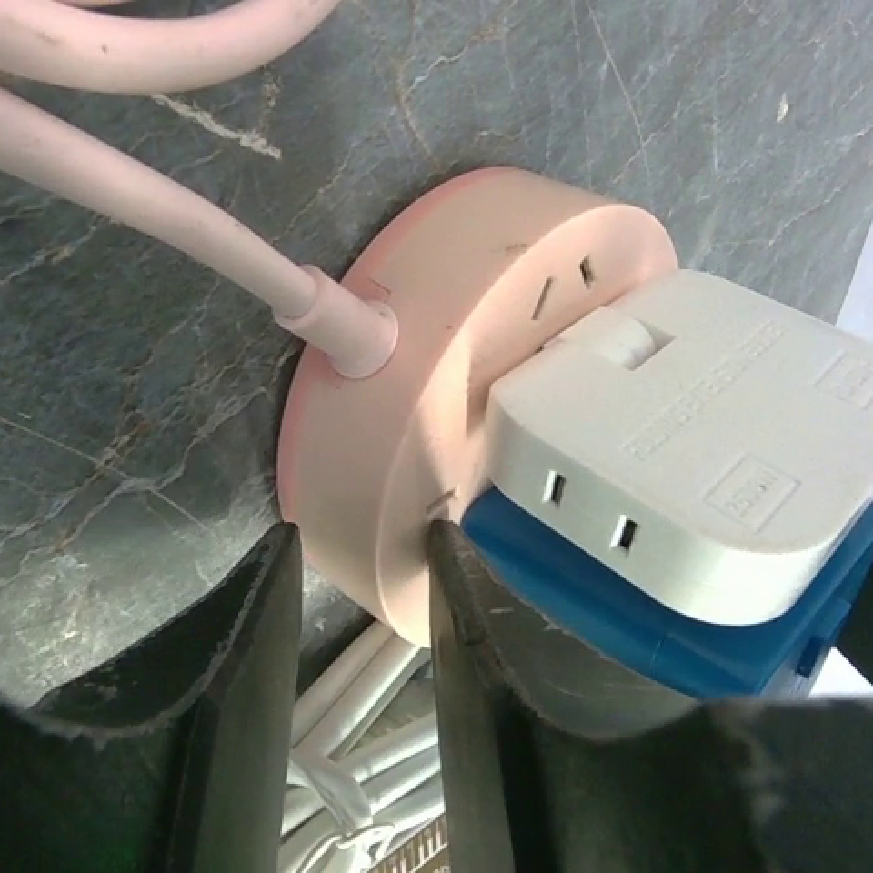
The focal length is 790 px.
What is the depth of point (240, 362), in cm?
13.5
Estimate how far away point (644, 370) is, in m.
0.137
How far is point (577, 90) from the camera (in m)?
0.168
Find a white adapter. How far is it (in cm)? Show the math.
Location: (702, 426)
Edges: (561, 333), (848, 529)
Apparent size = √((848 - 561)² + (529 - 333)²) = 348 px
Real size ≈ 5.6 cm
Distance from the camera = focal length × real size / apparent size = 790 × 5.6 / 348 = 12.7 cm
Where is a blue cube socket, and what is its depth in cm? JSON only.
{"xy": [702, 659], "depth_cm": 12.6}
